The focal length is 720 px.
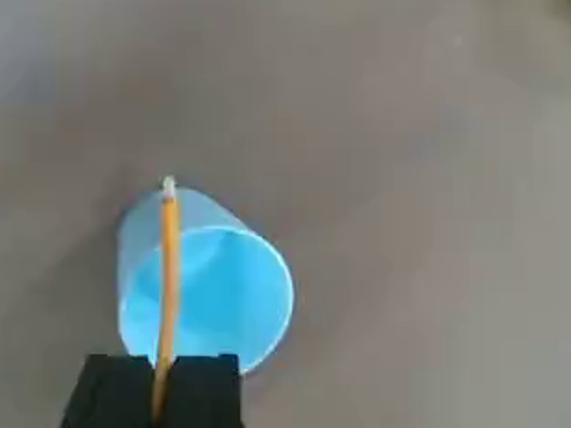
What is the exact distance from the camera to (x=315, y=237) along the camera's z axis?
407 millimetres

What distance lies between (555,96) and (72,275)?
0.956ft

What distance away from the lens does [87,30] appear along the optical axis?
32.3 centimetres

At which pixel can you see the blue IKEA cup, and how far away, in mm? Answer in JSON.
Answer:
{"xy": [207, 292], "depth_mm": 371}

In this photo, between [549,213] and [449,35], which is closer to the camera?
[449,35]

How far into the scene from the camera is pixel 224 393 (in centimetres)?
12.9

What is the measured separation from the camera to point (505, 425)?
51.4cm

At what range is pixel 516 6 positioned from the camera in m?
0.40

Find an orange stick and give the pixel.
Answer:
(165,292)

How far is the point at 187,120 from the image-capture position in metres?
0.36

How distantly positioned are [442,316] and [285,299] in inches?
6.85

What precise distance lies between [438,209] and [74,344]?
220 millimetres

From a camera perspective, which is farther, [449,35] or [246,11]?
[449,35]

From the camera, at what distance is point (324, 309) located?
426 millimetres

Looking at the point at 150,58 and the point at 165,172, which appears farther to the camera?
the point at 165,172

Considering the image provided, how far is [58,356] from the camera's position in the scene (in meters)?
0.38

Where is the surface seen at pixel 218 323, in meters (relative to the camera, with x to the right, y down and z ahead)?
(-0.033, 0.053, 0.352)

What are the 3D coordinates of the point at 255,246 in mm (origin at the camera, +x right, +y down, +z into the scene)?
(-14, 15, 333)

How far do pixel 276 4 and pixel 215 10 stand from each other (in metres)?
0.03
